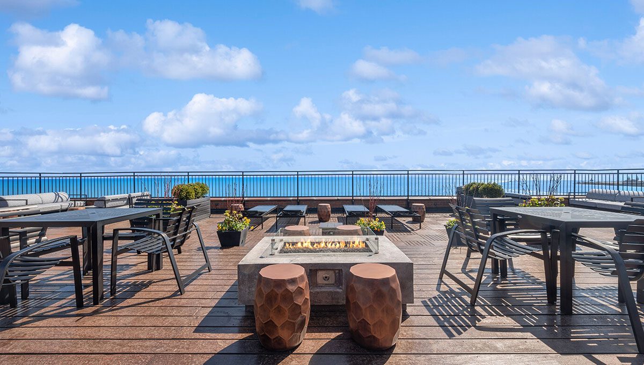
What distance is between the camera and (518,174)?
1166 cm

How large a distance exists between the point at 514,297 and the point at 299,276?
7.19 ft

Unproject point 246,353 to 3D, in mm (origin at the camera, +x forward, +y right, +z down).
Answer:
(2107, -469, 1056)

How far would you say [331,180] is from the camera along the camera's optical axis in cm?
1261

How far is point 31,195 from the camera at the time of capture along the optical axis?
8438 mm

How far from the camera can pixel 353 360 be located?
6.58 ft

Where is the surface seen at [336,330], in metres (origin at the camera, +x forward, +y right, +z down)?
(2.42, 0.10, 1.05)

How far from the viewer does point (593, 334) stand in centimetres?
235

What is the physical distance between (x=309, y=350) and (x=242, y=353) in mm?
418

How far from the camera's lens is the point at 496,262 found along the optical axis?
12.7 ft

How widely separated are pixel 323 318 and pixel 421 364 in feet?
2.86

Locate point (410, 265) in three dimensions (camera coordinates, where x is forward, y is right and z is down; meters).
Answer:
(2.71, 0.70, 0.66)

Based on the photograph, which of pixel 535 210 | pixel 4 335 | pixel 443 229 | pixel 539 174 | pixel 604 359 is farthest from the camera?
pixel 539 174

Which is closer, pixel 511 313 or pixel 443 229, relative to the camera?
pixel 511 313

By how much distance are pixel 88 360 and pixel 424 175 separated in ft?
37.1

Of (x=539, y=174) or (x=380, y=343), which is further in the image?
(x=539, y=174)

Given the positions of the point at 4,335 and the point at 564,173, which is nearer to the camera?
the point at 4,335

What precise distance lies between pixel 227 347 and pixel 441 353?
135cm

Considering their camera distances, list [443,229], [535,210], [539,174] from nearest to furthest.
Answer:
[535,210], [443,229], [539,174]

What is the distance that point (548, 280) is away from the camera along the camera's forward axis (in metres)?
2.96

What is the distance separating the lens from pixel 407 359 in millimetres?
2027

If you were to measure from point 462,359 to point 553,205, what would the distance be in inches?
204

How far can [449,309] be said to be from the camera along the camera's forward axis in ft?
9.23
